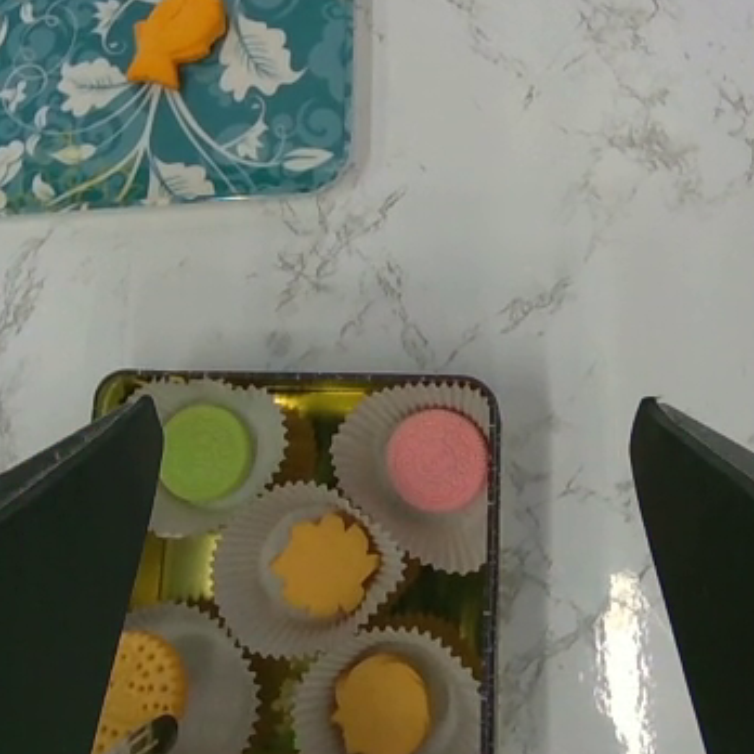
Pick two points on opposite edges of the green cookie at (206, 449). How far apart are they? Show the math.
True size ≈ 4.5 cm
Edge pixels: (206, 404), (206, 503)
Size in the image = 503 - 404 = 99 px
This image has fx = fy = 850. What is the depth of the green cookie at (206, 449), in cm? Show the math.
Distance = focal length × true size / size in the image = 850 × 4.5 / 99 = 38.6 cm
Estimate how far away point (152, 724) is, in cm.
31.3
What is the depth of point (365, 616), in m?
0.34
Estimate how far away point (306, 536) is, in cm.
36.3
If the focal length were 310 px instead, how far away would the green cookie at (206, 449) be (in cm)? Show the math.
Distance = focal length × true size / size in the image = 310 × 4.5 / 99 = 14.1 cm
